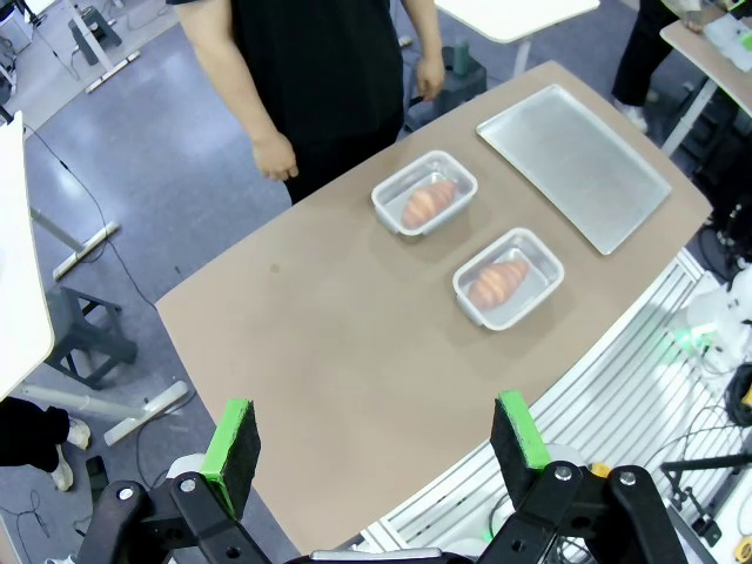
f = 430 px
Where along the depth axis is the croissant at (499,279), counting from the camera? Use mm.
It's about 750 millimeters away.
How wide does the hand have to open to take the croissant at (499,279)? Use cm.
The croissant at (499,279): about 7.0 centimeters.
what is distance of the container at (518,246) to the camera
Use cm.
I'd estimate 78.7 centimeters.
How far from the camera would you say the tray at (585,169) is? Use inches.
Around 34.3 inches.
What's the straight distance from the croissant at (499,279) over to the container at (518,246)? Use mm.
My estimate is 90 millimeters.
